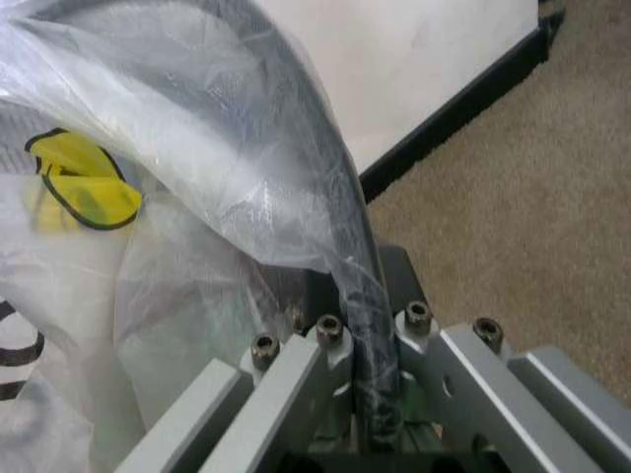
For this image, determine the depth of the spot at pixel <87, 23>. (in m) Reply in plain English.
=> The spot at pixel <87, 23> has a depth from the camera of 0.119m.
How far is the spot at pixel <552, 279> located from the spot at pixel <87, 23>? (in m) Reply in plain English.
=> Taking depth into account, the spot at pixel <552, 279> and the spot at pixel <87, 23> are 0.465m apart.
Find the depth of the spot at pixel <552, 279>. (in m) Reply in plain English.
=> The z-distance from the camera to the spot at pixel <552, 279> is 0.380m.
